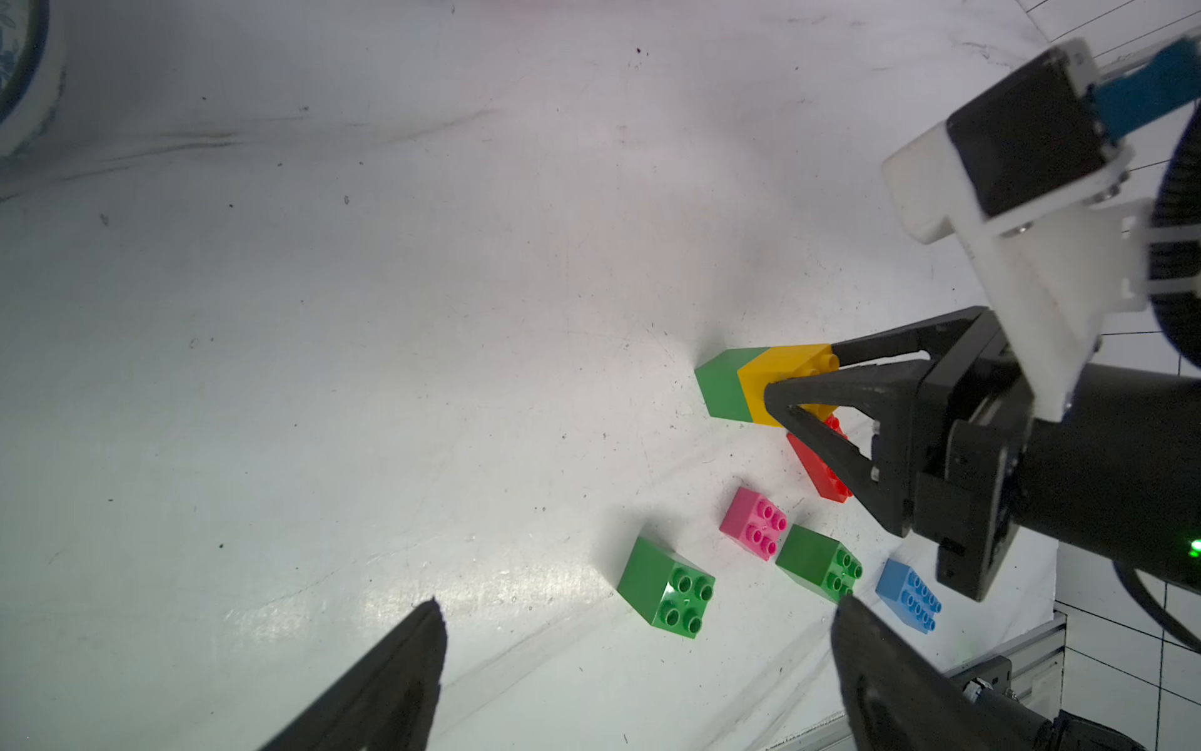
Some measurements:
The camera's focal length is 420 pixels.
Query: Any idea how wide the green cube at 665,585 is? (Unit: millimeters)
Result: In reality, the green cube at 665,585 is 46 millimeters wide.
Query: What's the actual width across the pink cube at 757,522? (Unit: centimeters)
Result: The width across the pink cube at 757,522 works out to 3.7 centimeters.
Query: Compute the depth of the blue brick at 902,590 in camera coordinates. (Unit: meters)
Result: From the lens, the blue brick at 902,590 is about 0.356 meters away.
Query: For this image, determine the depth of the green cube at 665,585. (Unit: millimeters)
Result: From the viewpoint of this photo, the green cube at 665,585 is 215 millimeters away.
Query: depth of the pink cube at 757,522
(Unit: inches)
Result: The camera is separated from the pink cube at 757,522 by 10.7 inches.
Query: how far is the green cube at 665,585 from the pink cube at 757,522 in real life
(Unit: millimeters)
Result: The estimated distance from the green cube at 665,585 to the pink cube at 757,522 is 87 millimeters.
